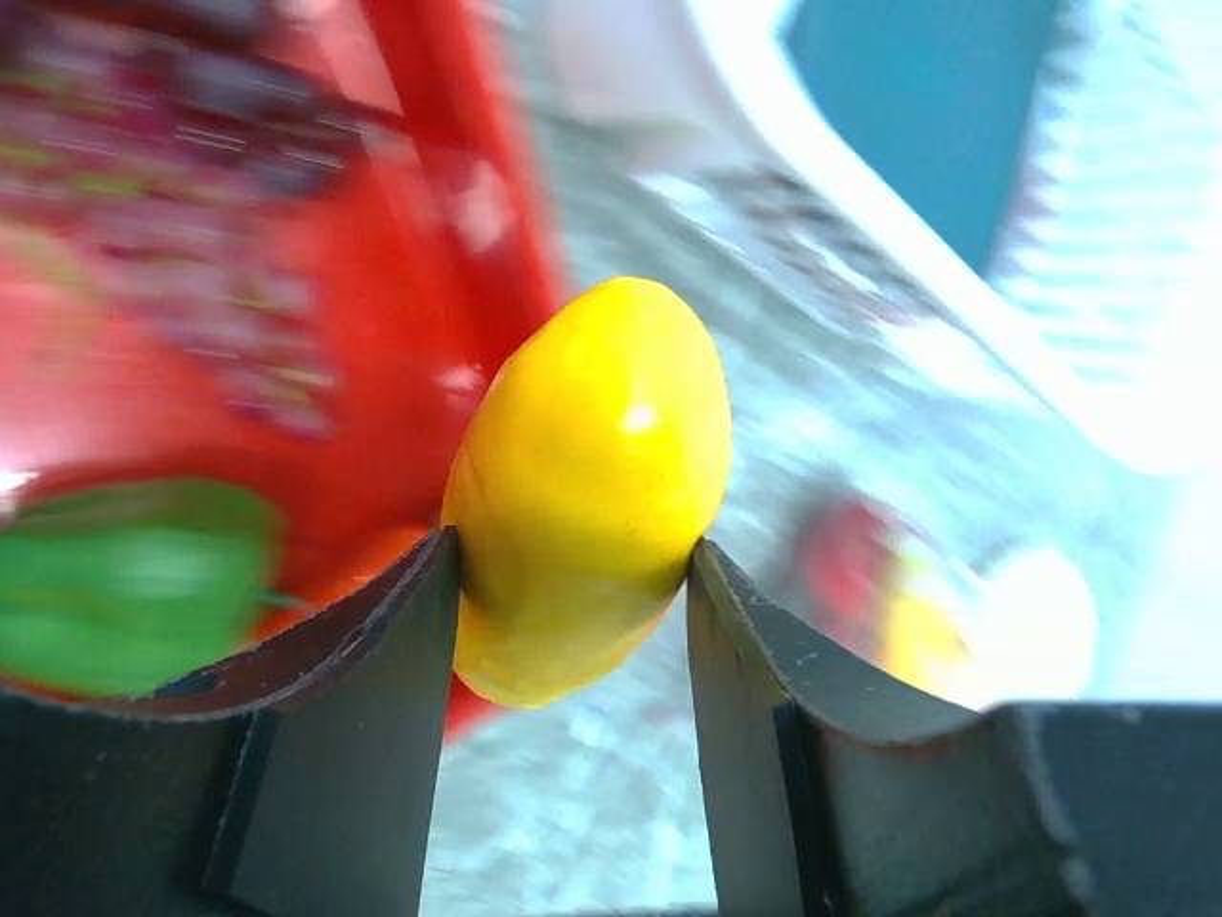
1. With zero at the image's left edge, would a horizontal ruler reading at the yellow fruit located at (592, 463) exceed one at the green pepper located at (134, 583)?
Yes.
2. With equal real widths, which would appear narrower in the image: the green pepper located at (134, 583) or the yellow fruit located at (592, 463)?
The green pepper.
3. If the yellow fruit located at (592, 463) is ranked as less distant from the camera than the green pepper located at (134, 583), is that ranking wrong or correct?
Correct.
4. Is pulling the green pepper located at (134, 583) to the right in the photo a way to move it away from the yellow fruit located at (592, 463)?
No.
